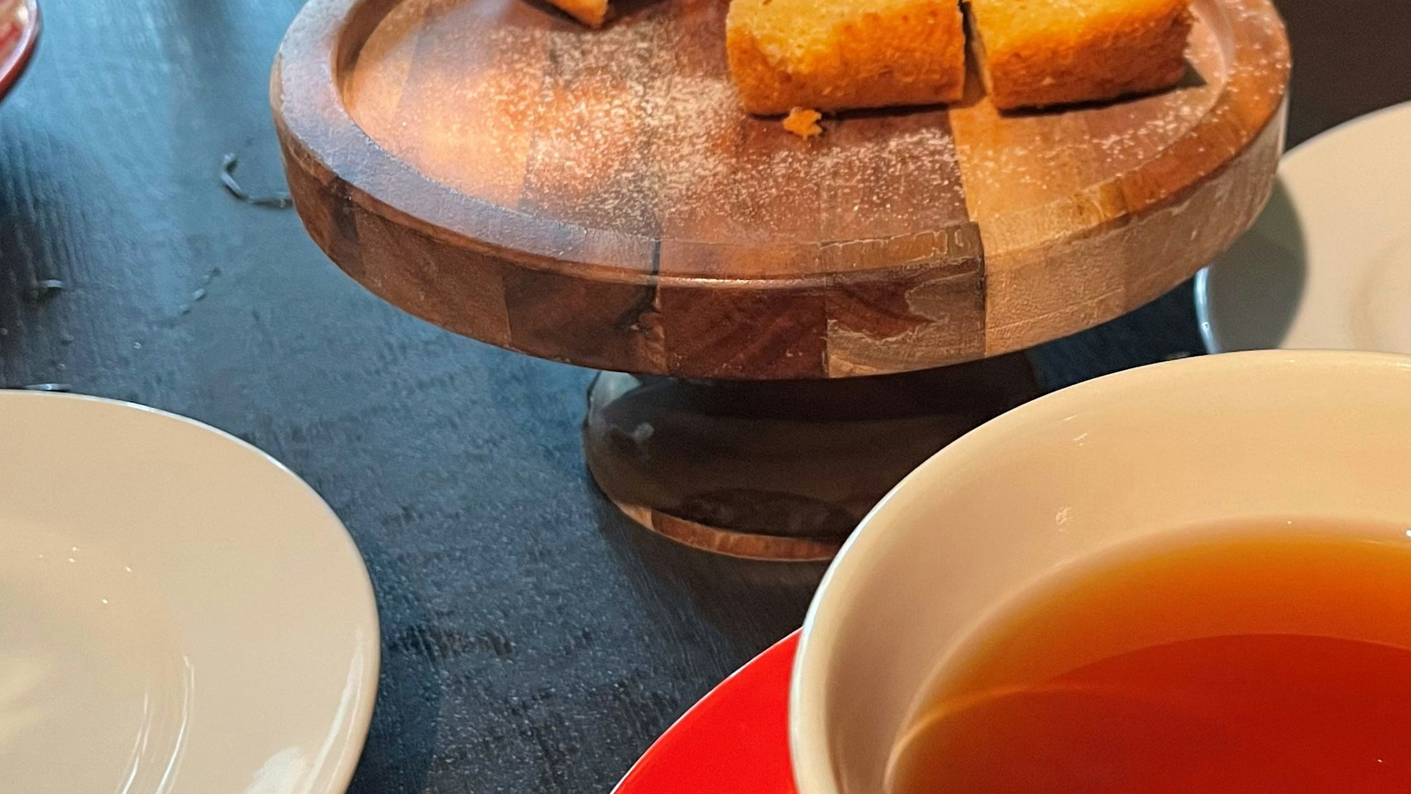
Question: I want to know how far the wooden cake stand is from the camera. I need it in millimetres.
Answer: 414 mm

